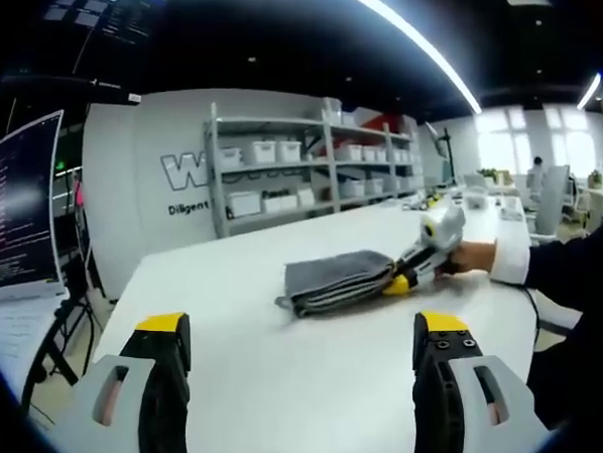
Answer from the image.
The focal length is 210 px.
The spot at pixel 231,95 appears at a camera distance of 258cm.
The distance from the camera to the spot at pixel 283,189 is 318cm.
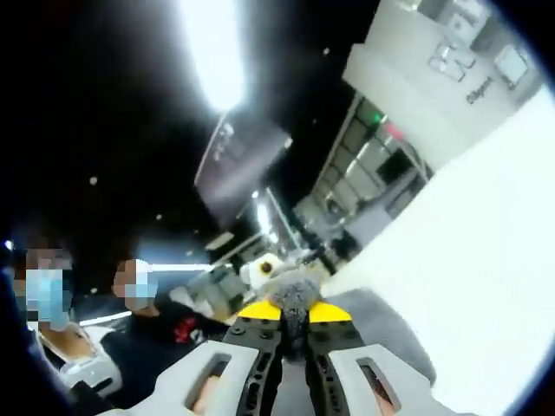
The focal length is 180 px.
The spot at pixel 375,143 appears at a camera distance of 337cm.
The distance from the camera to the spot at pixel 215,139 is 72cm.
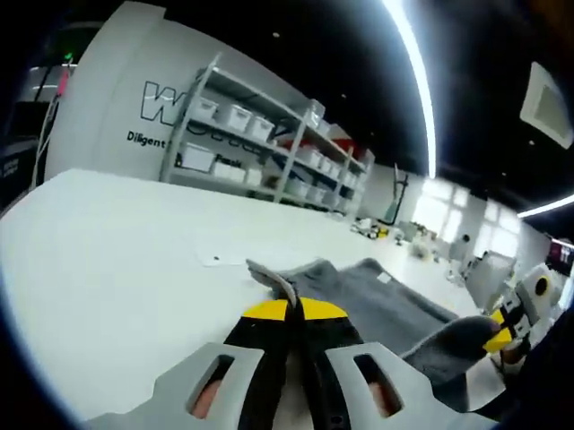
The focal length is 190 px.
The spot at pixel 301,215 appears at a camera distance of 105cm.
The distance from the camera to the spot at pixel 271,210 is 90cm.
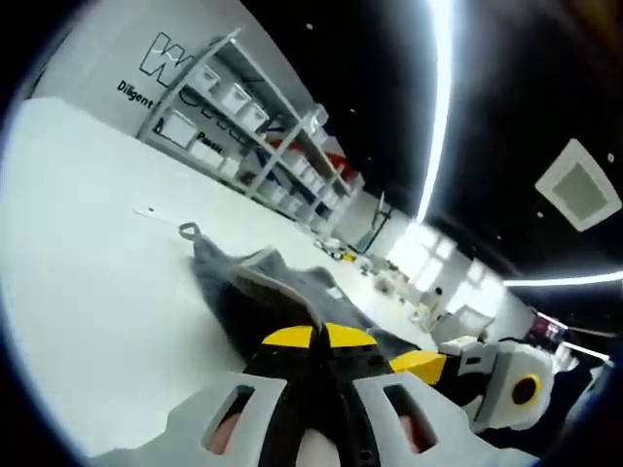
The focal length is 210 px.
The spot at pixel 282,157 appears at a camera distance of 304cm.
The distance from the camera to the spot at pixel 271,348 is 8cm.
